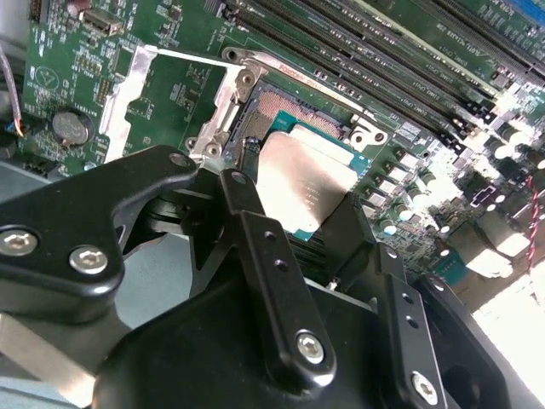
(1) What's the camera's distance to the cpu seen at (x=306, y=174)?
Solution: 15 centimeters
(2) Depth estimate for point (x=381, y=172), please.
Solution: 21 centimeters
(3) How much farther than point (x=262, y=379) is point (x=444, y=146) from the camera?
Solution: 14 centimeters
(4) depth of point (x=513, y=249)
Solution: 20 centimeters
(5) Find the depth of point (x=354, y=347).
Solution: 8 centimeters
(6) Give me the range from the camera to point (x=44, y=164).
Solution: 21 centimeters
(7) At what distance from the camera does point (x=264, y=46) appear?
Solution: 17 centimeters
